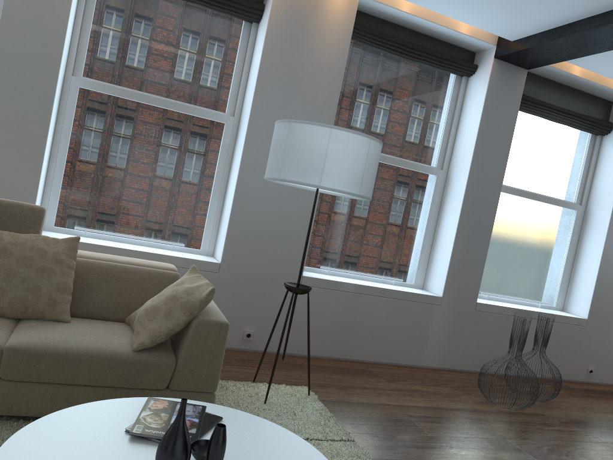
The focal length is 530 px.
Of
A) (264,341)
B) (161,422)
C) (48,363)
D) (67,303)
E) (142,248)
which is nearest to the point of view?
(161,422)

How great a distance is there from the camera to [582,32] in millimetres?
3890

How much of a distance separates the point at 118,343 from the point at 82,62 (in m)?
2.38

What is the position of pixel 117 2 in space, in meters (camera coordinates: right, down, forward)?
(-1.43, -1.72, 4.03)

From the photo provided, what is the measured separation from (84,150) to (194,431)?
2.90 meters

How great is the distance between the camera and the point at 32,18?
11.6 feet

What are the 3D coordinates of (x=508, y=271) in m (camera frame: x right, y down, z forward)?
(2.11, 0.43, 5.54)

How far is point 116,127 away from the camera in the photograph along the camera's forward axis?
409 centimetres

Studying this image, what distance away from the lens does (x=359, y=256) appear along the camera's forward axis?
493cm

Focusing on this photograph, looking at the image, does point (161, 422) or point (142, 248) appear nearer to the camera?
point (161, 422)

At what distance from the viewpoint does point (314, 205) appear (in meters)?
3.39

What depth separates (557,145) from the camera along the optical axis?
562 cm

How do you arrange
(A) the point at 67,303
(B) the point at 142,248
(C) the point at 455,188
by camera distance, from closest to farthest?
(A) the point at 67,303 < (B) the point at 142,248 < (C) the point at 455,188

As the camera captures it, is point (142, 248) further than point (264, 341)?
No

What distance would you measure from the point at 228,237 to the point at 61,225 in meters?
1.27

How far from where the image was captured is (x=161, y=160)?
13.9 ft

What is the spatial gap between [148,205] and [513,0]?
124 inches

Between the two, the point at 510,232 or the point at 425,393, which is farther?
the point at 510,232

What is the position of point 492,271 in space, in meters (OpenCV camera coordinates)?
(1.92, 0.43, 5.47)

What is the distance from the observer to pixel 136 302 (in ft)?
10.0

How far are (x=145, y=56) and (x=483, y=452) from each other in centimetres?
368

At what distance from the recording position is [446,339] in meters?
4.96

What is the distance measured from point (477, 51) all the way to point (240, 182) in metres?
2.65
